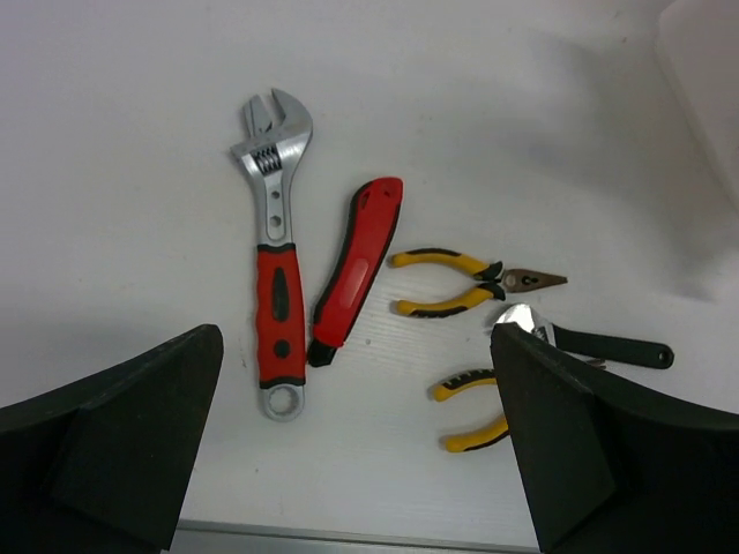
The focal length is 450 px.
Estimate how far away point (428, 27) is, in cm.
40.1
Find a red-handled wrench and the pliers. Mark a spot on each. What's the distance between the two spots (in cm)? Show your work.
Red-handled wrench: at (270, 155), depth ≈ 34.4 cm
Pliers: at (497, 279), depth ≈ 38.0 cm
Gap across the image ≈ 20.6 cm
Depth gap = 38.0 - 34.4 = 3.6 cm
Distance = √(gap across the image² + depth gap²) = √(20.6² + 3.6²) = 20.9 cm
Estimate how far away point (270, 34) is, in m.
0.368
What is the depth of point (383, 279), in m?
0.367
